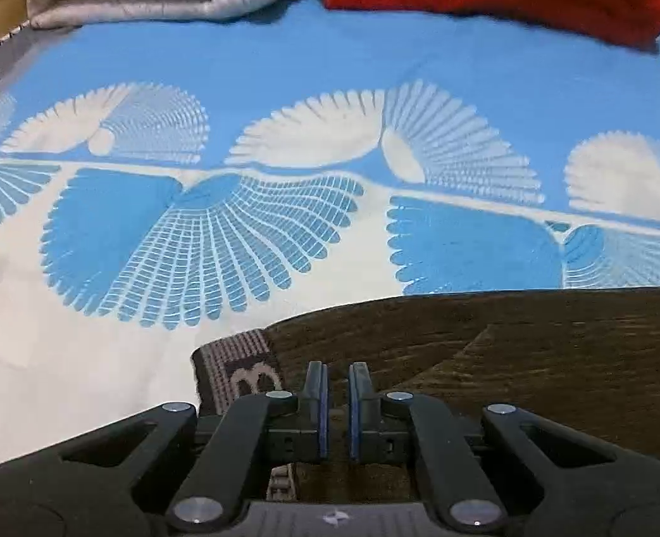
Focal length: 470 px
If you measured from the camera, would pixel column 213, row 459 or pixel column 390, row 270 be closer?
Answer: pixel column 213, row 459
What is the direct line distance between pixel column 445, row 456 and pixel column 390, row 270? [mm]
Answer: 240
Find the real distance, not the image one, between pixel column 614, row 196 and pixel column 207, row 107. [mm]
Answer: 404
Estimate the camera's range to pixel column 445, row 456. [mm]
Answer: 77
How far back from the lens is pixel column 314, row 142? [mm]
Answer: 407
